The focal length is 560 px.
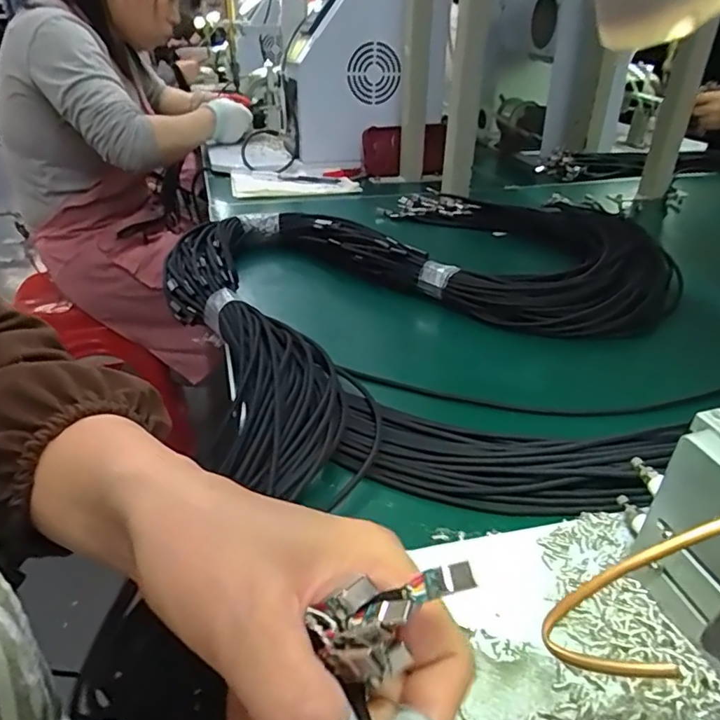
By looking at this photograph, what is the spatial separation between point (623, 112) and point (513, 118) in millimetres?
330

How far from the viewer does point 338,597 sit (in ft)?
0.542

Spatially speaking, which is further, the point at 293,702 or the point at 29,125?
the point at 29,125

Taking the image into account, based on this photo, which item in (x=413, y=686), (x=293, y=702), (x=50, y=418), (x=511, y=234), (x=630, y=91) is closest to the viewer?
(x=293, y=702)

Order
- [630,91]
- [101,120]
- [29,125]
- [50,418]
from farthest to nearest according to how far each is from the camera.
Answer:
[630,91] → [29,125] → [101,120] → [50,418]

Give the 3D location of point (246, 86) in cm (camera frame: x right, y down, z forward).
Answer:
(-24.3, -59.0, 120.1)

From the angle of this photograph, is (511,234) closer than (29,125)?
Yes

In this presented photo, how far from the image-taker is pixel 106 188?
104.4 centimetres

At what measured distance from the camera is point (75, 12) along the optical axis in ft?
3.177

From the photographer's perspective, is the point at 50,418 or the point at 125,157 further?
the point at 125,157

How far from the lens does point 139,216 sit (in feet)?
3.639

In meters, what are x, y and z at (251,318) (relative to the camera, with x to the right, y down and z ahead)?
(-0.084, -0.032, 0.428)

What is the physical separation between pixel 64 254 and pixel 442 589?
1.116m

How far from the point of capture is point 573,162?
0.940 metres

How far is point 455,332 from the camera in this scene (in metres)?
0.539

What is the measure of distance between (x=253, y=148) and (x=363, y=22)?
28.6 cm

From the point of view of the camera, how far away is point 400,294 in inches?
21.83

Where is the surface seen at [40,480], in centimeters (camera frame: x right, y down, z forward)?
(-13.2, 5.0, 23.0)

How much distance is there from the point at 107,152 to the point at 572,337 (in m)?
0.796

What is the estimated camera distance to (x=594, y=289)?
49.8 cm

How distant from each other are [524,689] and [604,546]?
0.090m

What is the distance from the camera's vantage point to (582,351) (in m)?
0.497

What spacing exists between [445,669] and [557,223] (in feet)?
1.983
